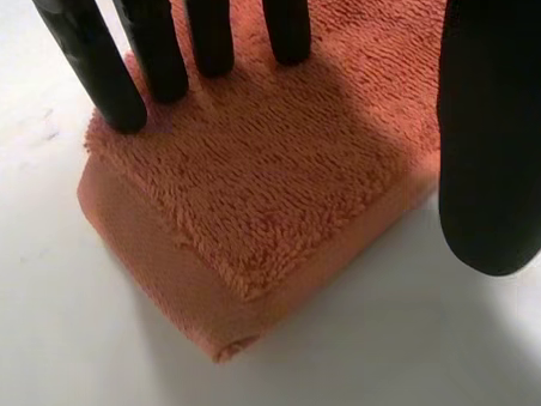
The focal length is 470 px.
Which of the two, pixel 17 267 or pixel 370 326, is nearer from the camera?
pixel 370 326

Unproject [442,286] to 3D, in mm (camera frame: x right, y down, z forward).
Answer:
(47, 23, 128)

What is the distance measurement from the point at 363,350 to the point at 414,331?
15mm

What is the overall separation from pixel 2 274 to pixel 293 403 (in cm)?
11.0

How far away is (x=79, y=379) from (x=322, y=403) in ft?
0.223

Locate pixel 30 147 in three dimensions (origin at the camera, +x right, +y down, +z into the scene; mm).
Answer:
(-106, -24, 210)

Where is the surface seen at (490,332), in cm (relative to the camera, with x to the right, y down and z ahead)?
(5.7, 3.3, 11.9)

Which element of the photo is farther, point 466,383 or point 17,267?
point 17,267

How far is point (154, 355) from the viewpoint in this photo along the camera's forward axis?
133mm

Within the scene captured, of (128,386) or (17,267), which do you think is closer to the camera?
(128,386)

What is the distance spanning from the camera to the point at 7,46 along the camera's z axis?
314 millimetres

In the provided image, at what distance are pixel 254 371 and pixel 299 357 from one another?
1.3cm

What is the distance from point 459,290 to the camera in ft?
0.415

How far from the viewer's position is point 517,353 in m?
0.115

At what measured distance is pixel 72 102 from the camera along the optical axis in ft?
0.750

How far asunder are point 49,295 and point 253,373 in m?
0.074

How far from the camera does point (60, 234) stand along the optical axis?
0.550 ft

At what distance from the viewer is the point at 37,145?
0.210 metres

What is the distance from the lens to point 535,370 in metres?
0.112

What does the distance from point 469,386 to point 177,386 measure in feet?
0.244

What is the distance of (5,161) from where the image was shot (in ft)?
0.687
